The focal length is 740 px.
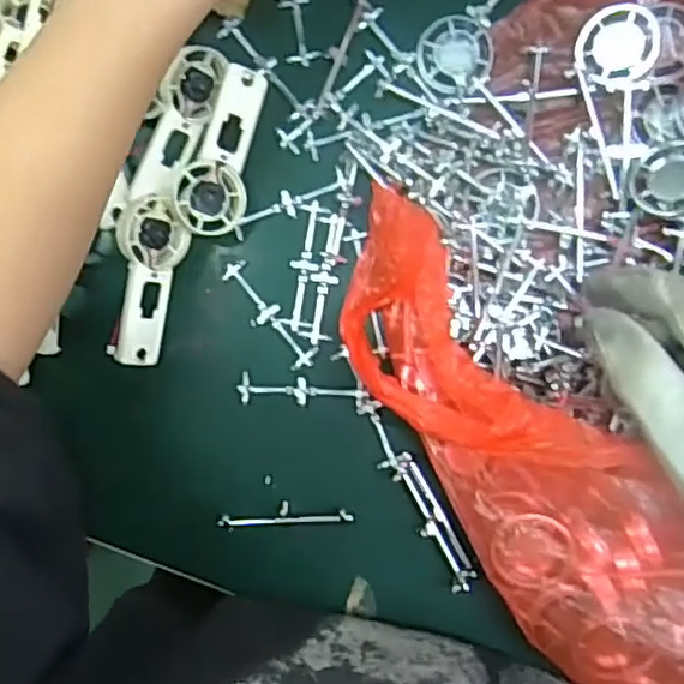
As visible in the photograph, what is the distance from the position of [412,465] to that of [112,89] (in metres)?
0.239

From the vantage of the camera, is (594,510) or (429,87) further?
(429,87)

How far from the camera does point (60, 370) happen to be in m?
0.417

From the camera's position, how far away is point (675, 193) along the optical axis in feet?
1.256

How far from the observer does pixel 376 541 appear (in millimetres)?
408

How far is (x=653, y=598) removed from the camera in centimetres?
35.1

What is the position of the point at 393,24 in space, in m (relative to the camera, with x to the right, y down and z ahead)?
(0.028, -0.177, 0.415)

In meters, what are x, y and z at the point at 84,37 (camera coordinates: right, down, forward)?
(-0.104, -0.122, 0.289)

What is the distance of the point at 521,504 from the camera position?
0.381 m

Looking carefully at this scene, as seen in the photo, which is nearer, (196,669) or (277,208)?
(196,669)

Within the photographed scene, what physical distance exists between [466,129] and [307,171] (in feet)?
0.289

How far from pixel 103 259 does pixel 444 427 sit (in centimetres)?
23.0

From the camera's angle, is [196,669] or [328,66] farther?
[328,66]

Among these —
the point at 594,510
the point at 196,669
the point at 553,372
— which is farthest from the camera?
the point at 553,372

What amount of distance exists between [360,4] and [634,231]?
0.623 feet

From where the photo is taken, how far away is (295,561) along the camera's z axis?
41.1 cm

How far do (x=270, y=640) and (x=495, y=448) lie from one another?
0.147m

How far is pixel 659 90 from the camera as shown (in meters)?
0.398

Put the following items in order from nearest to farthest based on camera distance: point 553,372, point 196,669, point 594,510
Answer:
point 196,669
point 594,510
point 553,372

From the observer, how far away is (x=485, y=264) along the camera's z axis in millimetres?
395

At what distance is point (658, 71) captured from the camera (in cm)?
40.3

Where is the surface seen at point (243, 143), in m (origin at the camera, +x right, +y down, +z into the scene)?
(-0.055, -0.109, 0.400)
